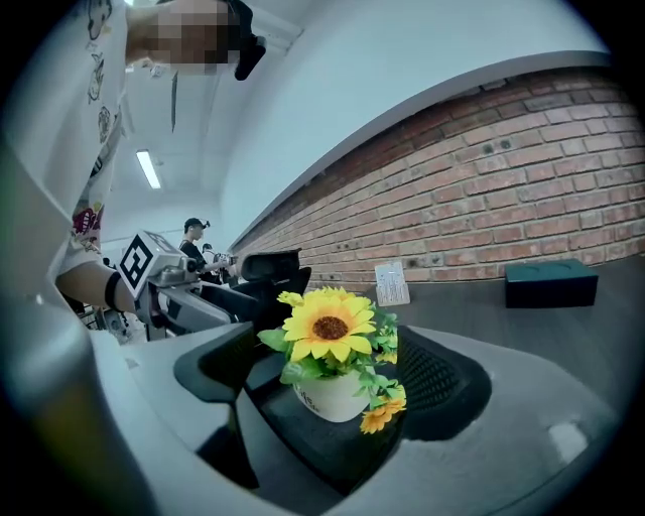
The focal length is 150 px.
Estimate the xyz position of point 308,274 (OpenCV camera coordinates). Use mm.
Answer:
(-89, 131, 935)

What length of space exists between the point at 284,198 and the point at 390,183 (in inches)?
30.82

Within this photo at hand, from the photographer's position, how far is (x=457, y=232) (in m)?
0.431

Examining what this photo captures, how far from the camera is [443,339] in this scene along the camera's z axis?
0.163 feet

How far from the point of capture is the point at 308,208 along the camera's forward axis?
995mm

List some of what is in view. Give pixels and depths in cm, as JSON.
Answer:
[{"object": "pot", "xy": [332, 394], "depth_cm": 14.0}]

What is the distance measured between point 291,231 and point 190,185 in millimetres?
3239

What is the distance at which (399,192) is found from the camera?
561 mm

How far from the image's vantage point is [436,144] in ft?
1.341

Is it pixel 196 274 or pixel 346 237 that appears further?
pixel 346 237

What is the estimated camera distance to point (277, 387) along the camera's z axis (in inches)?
7.98

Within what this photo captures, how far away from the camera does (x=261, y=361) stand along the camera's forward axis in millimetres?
265

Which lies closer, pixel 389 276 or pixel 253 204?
pixel 389 276

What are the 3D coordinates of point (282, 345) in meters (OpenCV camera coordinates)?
(-0.051, 0.115, 0.172)

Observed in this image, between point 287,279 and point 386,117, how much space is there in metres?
0.844

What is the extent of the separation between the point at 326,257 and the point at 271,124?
1127mm

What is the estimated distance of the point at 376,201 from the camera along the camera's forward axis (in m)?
0.644

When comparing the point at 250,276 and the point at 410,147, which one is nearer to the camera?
the point at 410,147
